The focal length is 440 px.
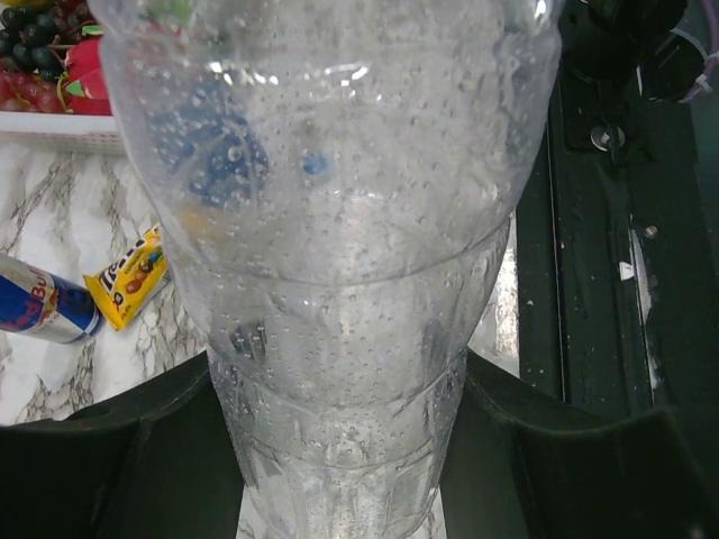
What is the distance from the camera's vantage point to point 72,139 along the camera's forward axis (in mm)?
420

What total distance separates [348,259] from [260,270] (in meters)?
0.014

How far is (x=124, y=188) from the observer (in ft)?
1.476

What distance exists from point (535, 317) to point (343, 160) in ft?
1.149

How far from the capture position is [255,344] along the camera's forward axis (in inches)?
2.97

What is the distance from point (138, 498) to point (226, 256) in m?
0.038

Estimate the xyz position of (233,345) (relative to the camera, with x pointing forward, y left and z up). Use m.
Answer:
(0.078, 0.023, -0.012)

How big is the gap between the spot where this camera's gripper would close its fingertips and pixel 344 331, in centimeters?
7.9

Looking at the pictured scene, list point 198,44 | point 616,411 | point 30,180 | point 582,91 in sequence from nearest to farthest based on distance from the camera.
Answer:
1. point 198,44
2. point 616,411
3. point 582,91
4. point 30,180

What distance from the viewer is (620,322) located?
1.187 ft

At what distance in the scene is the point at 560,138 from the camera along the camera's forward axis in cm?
42.2

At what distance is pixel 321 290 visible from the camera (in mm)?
68

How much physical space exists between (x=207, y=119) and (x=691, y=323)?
413 millimetres

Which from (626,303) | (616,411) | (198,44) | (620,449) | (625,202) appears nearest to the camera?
(620,449)

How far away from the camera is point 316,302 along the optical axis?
6.9 cm

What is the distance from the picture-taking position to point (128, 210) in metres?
0.441

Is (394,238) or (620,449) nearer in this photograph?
(620,449)

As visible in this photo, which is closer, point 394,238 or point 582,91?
point 394,238

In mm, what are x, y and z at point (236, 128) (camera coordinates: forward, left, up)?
(62, 18, 21)

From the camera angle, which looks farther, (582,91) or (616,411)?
(582,91)

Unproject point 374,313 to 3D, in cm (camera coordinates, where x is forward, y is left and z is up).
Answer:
(7.0, -0.2, -0.6)

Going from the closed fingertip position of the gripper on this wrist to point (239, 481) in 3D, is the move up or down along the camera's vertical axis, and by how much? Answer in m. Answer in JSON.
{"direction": "down", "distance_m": 0.036}

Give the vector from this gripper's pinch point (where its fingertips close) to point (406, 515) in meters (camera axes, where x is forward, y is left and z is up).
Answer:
(-0.042, -0.017, -0.041)

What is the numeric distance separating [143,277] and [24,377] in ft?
0.473

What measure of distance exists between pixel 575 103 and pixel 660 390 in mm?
271

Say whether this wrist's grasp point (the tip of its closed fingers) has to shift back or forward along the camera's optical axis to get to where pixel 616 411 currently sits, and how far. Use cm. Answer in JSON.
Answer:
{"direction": "forward", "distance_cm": 19.1}

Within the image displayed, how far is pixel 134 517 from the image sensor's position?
0.067 metres
